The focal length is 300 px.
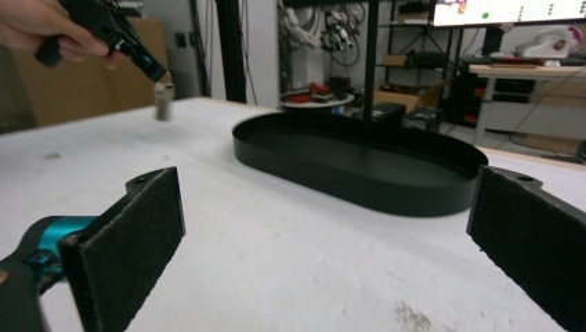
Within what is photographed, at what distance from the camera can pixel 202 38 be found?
2.041 m

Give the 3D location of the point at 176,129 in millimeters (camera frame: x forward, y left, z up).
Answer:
(495, 192, 60)

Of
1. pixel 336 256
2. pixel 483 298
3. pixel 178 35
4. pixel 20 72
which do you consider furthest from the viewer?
pixel 178 35

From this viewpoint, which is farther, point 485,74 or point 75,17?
point 485,74

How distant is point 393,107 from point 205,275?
70.74 inches

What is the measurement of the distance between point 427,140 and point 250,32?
2.432 meters

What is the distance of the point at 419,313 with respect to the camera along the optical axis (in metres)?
0.164

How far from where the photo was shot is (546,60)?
1.181 m

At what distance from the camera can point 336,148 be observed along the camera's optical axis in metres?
0.393

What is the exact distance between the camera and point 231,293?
0.180 m

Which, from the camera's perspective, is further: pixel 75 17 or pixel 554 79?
pixel 554 79

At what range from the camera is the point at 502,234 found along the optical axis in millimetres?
79

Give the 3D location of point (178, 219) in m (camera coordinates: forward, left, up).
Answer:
(0.090, 0.034, -0.016)

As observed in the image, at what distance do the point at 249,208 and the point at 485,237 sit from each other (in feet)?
0.675

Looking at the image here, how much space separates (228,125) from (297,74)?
2839mm

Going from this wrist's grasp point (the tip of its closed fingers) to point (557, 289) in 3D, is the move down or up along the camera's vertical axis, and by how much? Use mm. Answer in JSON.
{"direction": "down", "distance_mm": 20}

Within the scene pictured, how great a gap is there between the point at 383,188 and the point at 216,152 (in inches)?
9.15

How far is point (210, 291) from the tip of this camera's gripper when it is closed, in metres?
0.116

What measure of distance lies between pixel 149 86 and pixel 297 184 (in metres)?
1.915

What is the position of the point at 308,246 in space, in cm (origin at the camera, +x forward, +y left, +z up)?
(21.8, -1.2, -5.9)

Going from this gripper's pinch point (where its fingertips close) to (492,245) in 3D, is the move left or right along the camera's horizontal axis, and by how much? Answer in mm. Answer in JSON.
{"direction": "right", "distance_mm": 46}

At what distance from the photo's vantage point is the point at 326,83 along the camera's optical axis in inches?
132.79

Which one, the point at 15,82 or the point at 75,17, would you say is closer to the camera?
the point at 75,17

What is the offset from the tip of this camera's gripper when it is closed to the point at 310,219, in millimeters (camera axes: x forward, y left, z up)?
(138, -6, -38)

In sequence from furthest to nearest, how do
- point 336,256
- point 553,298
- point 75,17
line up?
point 75,17, point 336,256, point 553,298

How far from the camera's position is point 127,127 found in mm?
507

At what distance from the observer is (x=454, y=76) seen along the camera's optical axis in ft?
7.845
